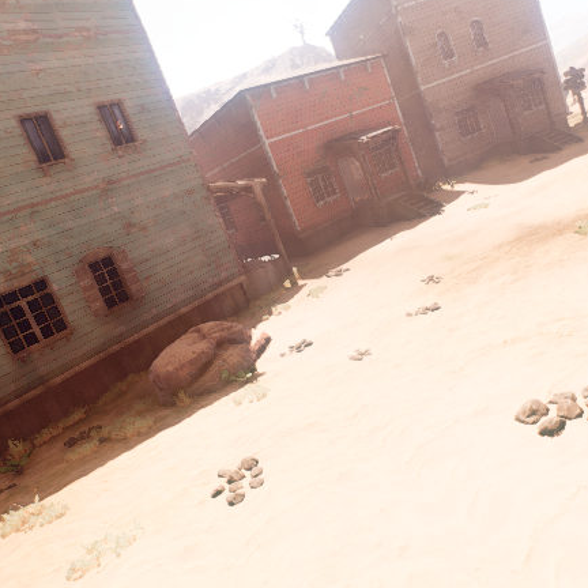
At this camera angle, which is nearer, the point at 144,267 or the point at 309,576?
the point at 309,576

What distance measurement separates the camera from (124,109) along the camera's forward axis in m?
11.7

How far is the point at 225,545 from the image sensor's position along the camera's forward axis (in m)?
3.62

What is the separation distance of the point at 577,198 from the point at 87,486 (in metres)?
12.8

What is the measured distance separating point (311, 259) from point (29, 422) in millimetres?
10717

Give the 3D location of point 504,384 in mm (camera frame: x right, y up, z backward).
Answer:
(2106, -883, -4555)

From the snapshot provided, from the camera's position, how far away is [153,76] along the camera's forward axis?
40.5 ft

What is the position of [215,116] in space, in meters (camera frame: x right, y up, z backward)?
(-3.52, 7.99, -18.68)

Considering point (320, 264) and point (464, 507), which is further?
point (320, 264)

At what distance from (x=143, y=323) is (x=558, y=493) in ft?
35.5

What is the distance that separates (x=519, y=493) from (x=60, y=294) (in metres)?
10.6

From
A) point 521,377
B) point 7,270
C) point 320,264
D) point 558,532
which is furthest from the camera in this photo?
point 320,264

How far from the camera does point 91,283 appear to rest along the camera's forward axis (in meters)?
11.0

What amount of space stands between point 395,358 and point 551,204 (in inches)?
331

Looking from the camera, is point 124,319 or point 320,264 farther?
point 320,264

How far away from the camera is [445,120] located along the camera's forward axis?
21.8m

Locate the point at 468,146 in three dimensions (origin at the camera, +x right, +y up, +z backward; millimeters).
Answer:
(9117, 7792, -22372)

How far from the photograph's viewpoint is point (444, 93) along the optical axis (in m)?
21.6

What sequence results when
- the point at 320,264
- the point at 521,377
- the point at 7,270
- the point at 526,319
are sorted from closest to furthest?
the point at 521,377 < the point at 526,319 < the point at 7,270 < the point at 320,264

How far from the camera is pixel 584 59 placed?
198 ft

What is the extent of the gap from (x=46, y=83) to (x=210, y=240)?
5.98m

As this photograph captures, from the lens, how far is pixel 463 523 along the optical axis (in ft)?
9.31

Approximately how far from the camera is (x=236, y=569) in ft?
10.7
